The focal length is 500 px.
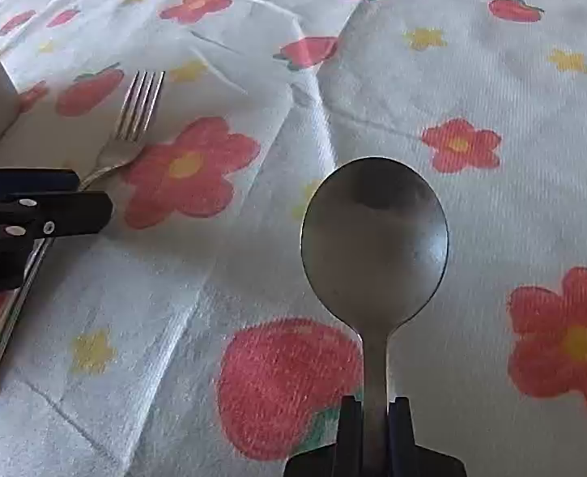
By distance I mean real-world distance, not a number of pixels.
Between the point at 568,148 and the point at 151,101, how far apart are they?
21.4 cm

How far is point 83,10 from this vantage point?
397 mm

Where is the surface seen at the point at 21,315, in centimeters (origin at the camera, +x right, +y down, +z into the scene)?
(-12.0, 3.0, 19.3)

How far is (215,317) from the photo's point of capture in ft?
0.567

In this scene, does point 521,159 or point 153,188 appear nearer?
point 521,159

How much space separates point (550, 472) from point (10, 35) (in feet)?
1.812

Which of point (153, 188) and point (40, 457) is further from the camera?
point (153, 188)

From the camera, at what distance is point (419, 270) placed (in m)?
0.136

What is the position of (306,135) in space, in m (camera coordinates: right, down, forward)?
(0.005, -0.046, 0.221)

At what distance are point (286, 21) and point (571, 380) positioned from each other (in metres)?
0.260

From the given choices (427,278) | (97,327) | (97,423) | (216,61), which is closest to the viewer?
(427,278)

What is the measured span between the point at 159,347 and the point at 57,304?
5.8cm

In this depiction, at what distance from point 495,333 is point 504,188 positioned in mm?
65

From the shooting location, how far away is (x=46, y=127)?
280 mm

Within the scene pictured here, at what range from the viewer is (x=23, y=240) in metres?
0.141

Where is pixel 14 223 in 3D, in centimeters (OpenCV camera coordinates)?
(-9.7, -0.8, 15.4)

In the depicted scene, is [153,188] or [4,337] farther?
[153,188]

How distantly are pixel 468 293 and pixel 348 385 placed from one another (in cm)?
5.1

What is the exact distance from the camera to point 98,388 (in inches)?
6.48

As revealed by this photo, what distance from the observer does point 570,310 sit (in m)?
0.147

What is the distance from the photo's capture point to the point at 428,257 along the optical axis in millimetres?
136

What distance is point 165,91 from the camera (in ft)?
0.883

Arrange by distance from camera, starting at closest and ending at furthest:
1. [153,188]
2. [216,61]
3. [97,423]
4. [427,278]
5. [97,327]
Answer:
[427,278], [97,423], [97,327], [153,188], [216,61]
